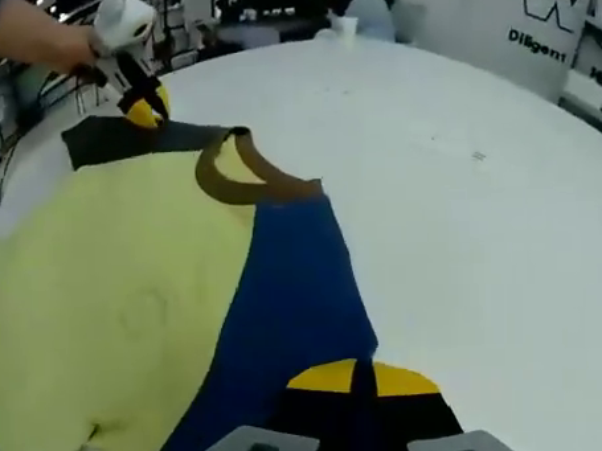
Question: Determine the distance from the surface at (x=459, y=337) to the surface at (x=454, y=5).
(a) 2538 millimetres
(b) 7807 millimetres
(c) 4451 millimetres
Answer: a

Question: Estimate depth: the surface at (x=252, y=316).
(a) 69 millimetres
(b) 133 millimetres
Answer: b

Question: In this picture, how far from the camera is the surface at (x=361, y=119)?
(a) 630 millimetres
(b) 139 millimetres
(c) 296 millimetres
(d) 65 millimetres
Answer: c

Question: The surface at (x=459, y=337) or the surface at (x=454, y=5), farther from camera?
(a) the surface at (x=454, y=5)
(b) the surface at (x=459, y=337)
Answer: a

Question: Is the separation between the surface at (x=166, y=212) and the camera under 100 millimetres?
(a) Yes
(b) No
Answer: b

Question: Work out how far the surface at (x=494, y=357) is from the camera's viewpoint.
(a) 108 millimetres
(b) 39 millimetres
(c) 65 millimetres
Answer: a

